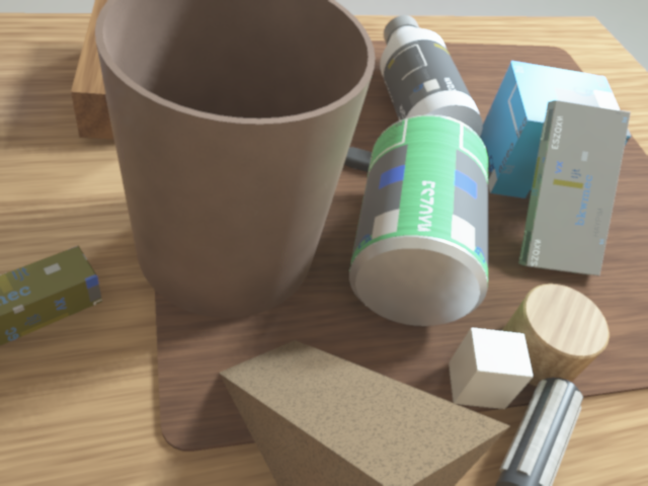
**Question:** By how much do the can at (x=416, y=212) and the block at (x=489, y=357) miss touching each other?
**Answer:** 0.016m

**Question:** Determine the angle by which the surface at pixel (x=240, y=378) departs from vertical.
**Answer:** 44°

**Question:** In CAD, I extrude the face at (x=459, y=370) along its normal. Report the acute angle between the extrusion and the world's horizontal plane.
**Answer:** 0°

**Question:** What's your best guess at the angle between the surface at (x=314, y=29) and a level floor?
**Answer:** 88°

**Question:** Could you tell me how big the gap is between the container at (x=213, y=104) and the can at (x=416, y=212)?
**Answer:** 0.019m

